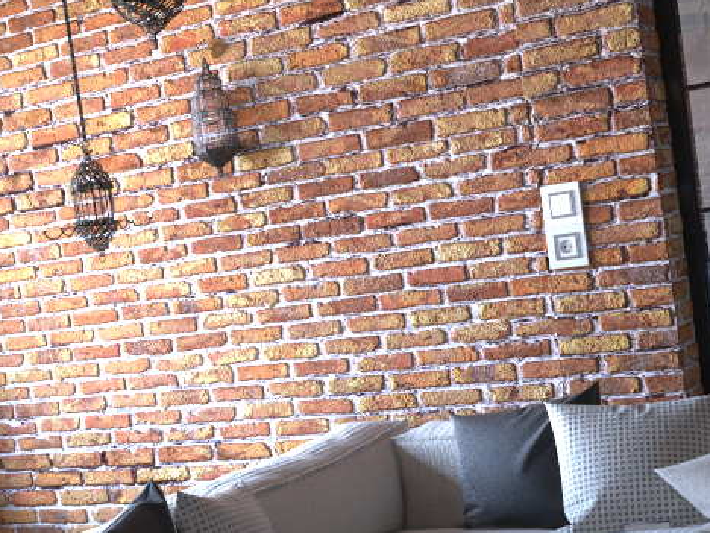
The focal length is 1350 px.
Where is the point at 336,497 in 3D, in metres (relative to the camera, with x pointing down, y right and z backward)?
(0.64, -0.05, -3.71)

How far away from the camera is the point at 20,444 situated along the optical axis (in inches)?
208

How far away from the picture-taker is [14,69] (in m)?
5.13

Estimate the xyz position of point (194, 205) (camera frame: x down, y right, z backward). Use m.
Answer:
(-0.21, -0.57, -4.78)

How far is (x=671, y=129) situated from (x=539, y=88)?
42 centimetres

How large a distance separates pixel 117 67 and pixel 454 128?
1.36 m

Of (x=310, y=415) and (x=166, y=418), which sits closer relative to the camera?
(x=310, y=415)

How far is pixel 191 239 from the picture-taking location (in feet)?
15.7

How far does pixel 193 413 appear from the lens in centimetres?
487

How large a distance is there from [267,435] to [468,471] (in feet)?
3.64

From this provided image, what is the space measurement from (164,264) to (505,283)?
1329 millimetres

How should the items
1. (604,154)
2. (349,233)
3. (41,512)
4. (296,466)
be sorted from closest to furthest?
(296,466) → (604,154) → (349,233) → (41,512)

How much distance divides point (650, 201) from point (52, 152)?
2297mm

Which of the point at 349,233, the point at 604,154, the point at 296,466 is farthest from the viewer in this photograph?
the point at 349,233

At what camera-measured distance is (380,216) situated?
4422 mm

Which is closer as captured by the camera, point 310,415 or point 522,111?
point 522,111

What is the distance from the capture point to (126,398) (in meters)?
5.00

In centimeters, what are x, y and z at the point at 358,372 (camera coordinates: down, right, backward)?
(36, 1, -452)

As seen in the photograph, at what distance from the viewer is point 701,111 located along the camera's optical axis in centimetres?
409

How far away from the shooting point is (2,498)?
5353mm

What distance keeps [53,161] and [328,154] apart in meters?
1.19

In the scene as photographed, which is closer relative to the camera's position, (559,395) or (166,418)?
(559,395)

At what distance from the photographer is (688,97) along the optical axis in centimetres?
411
